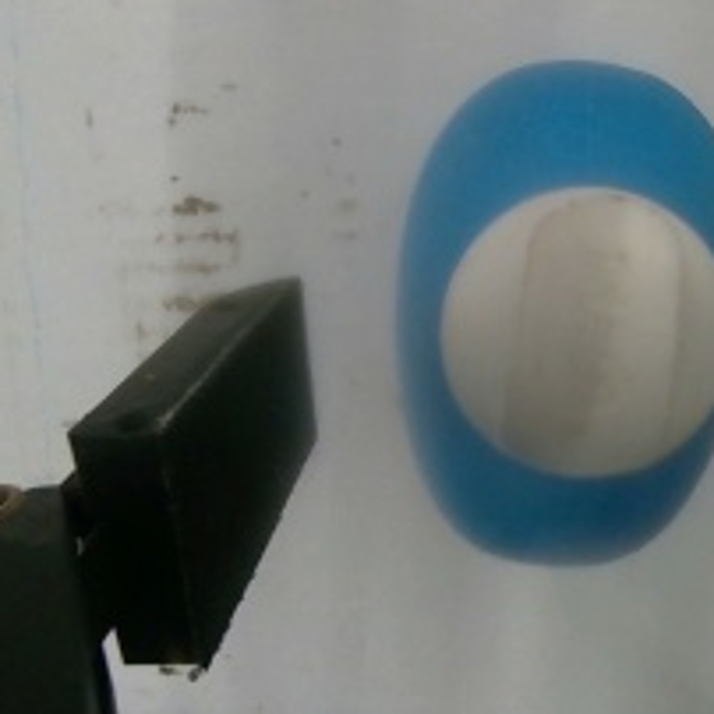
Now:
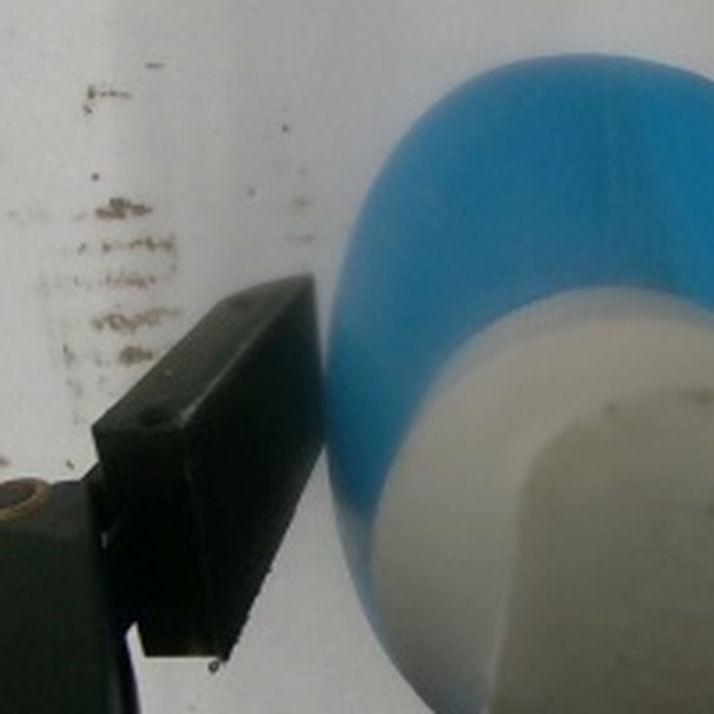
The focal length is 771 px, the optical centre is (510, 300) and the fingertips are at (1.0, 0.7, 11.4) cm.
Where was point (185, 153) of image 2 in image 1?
[250, 161]
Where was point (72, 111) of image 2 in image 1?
[159, 123]
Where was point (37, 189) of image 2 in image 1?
[124, 188]
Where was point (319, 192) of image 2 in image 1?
[363, 196]
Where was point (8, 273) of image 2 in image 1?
[95, 259]
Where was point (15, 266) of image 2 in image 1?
[101, 253]
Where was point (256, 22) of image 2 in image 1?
[315, 52]
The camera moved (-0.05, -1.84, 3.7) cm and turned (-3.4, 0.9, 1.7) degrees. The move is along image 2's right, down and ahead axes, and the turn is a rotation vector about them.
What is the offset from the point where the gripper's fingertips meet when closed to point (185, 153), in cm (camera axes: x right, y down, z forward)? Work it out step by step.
In image 1: (250, 161)
Lens distortion: small
Corrected for the turn = (250, 161) rotated by (3.4, -0.9, -1.7) degrees = (228, 120)
Disparity in x = 228 - 185 = 43 px
Pixels from centre = 228 - 510 = -282 px
Depth = (focal length * move right - pixels from centre * move ahead) / disparity = (771 * (-0.05) - (-282) * 3.7) / 43 = (-38.55 - (-1043.4)) / 43 = 1004.85 / 43 = 23.4 cm
Right of the camera = (x - centre x) * depth / focal length = (185 - 510) * 23.4 / 771 = -9.9 cm
Down from the camera = (y - centre y) * depth / focal length = (153 - 300) * 23.4 / 771 = -4.5 cm
From the fingertips = (right, down, depth) - fingertips = (-9.9, -4.5, 23.4) - (1.0, 0.7, 11.4) = (-10.9, -5.2, 12.0) cm
Would closing now pinch that exact spot? no
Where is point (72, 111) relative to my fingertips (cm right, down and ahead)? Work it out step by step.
In image 1: (159, 123)
Lens distortion: small
Corrected for the turn = (159, 123) rotated by (3.4, -0.9, -1.7) degrees = (133, 84)
Disparity in x = 133 - 72 = 61 px
Pixels from centre = 133 - 510 = -377 px
Depth = (focal length * move right - pixels from centre * move ahead) / disparity = (771 * (-0.05) - (-377) * 3.7) / 61 = (-38.55 - (-1394.9)) / 61 = 1356.35 / 61 = 22.2 cm
Right of the camera ~ -12.8 cm
Down from the camera ~ -5.5 cm
From the fingertips = (right, down, depth) - fingertips = (-12.8, -5.5, 22.2) - (1.0, 0.7, 11.4) = (-13.8, -6.2, 10.8) cm
Would closing now pinch that exact spot? no
